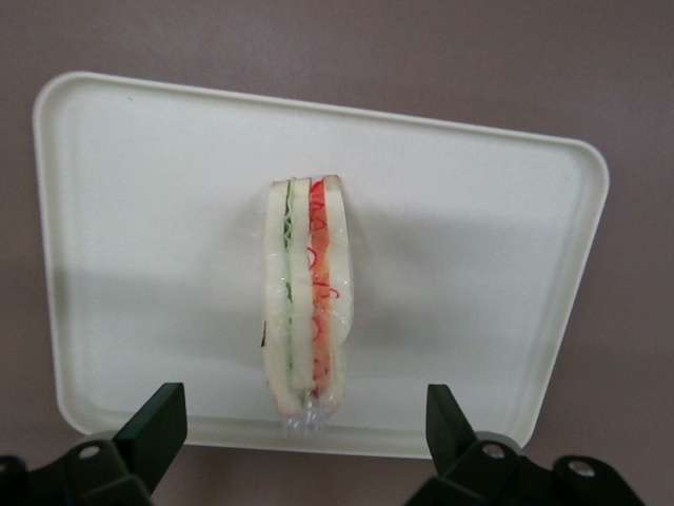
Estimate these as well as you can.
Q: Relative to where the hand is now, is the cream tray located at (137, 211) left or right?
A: left
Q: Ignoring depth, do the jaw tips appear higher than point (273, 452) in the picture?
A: yes
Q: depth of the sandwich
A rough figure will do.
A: 23 centimeters
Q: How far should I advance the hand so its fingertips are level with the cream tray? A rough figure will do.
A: 13 centimeters
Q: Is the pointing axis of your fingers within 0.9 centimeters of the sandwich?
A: no
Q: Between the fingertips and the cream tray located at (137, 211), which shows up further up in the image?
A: the cream tray located at (137, 211)
